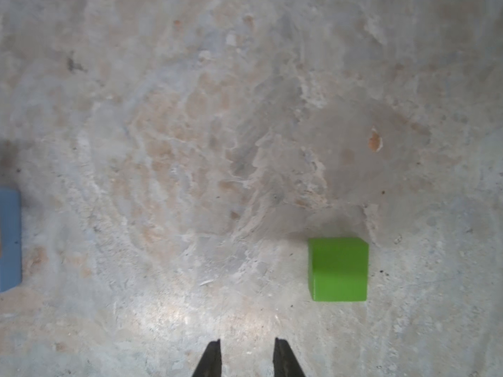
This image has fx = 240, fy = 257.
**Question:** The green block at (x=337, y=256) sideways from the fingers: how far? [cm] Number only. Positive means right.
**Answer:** +5.0

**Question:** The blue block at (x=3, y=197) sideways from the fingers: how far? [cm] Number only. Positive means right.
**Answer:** -14.5

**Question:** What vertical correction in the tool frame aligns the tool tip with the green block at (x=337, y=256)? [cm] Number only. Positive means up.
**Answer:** +1.3

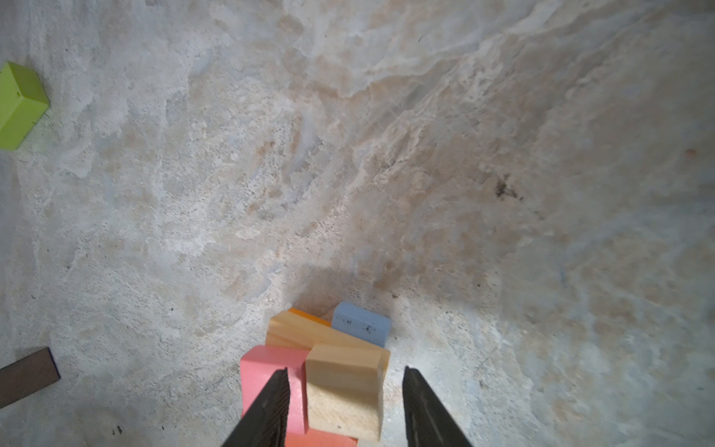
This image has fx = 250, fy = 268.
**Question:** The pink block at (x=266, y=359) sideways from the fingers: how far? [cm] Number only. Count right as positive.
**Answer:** -3.3

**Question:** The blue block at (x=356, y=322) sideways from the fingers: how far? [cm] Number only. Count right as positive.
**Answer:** +0.7

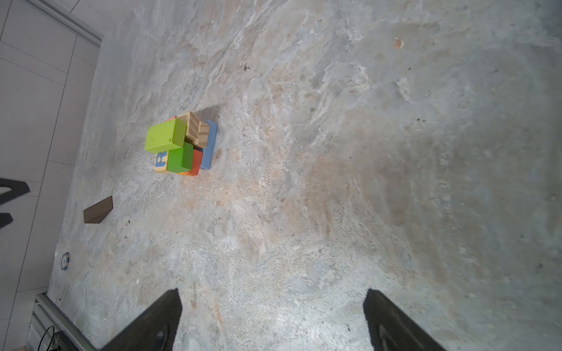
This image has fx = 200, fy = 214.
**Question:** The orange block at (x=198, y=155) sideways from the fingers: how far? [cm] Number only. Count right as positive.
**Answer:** -9.2

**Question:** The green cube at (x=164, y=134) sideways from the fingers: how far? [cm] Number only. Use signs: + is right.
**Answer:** -12.3

